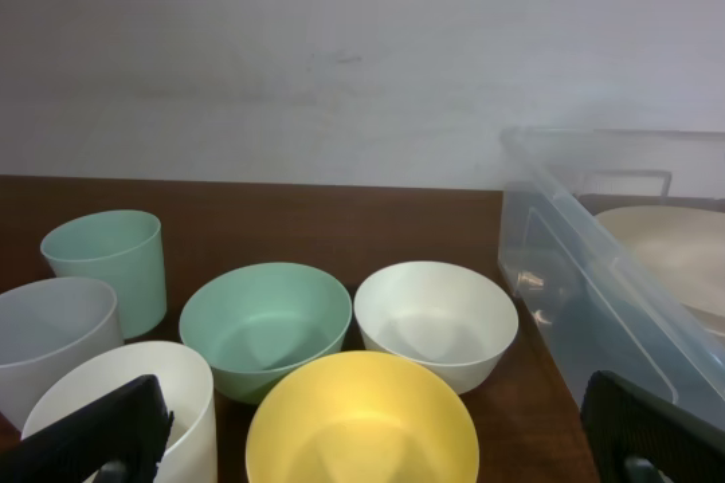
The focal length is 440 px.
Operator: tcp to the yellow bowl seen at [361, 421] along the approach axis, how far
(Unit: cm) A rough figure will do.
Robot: 13 centimetres.
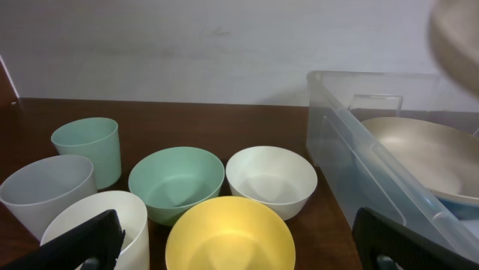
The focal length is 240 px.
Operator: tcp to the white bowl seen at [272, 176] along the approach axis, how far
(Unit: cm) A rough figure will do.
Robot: 24 centimetres.
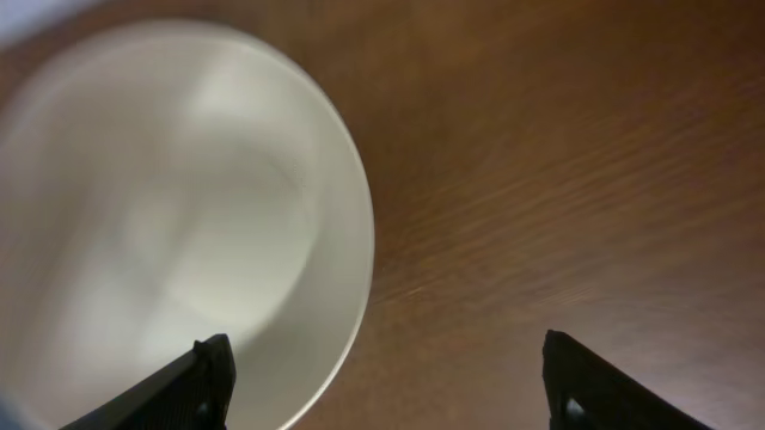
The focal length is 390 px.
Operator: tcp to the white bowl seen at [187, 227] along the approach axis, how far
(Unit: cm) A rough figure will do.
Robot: 13 centimetres.
